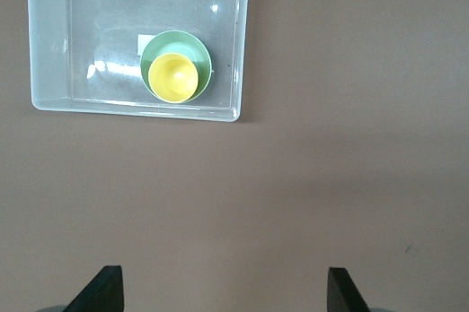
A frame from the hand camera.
Looking at this frame, should the TCP go left to align with the yellow cup @ (173, 74)? Answer: Yes
how much further does the gripper need to advance to be level with the yellow cup @ (173, 74)
I need it in meters. Leave out the unit. Answer: 0.401
Where is the yellow cup @ (173, 74) vertically relative to where my hand is pointing, in the wrist camera image? I need it in meters. Leave out the unit. Positive means up. Answer: 0.158
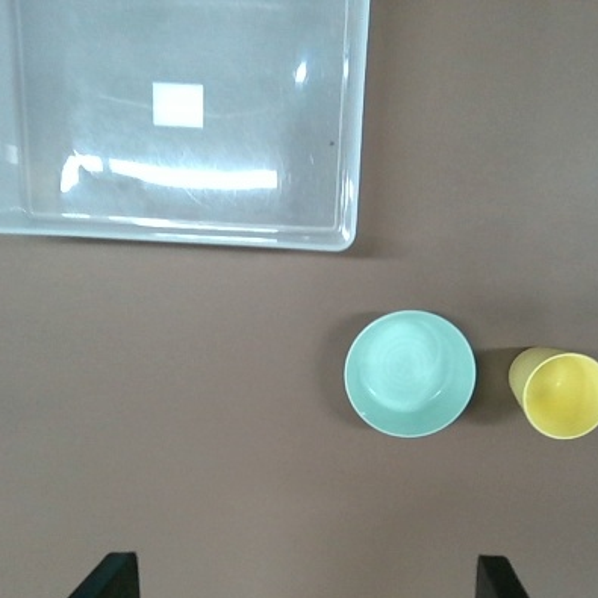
Looking at this frame, should the TCP go left to align with the yellow cup @ (562, 389)? Answer: No
how much further does the gripper need to advance to be level with the yellow cup @ (562, 389)
I need it in meters. Leave out the unit. Answer: 0.390
Where is the mint-green bowl @ (411, 370) vertically relative to where my hand is pointing, in the wrist camera image? I need it in meters. Leave out the unit. Positive means up. Answer: 0.025
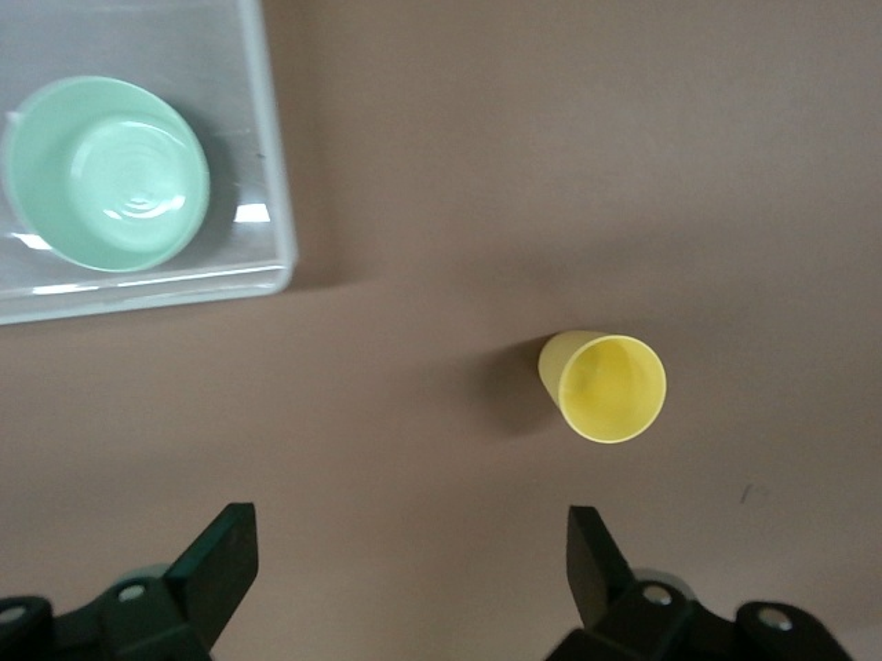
Looking at this frame, should the TCP go left to align with the yellow cup @ (604, 379)? Answer: No
how much further does the gripper need to advance to be level with the yellow cup @ (604, 379)
I need it in meters. Leave out the unit. Answer: 0.262
Where is the yellow cup @ (604, 379) vertically relative to where my hand is pointing, in the wrist camera image? I need it in meters. Leave out the unit. Positive means up. Answer: 0.005
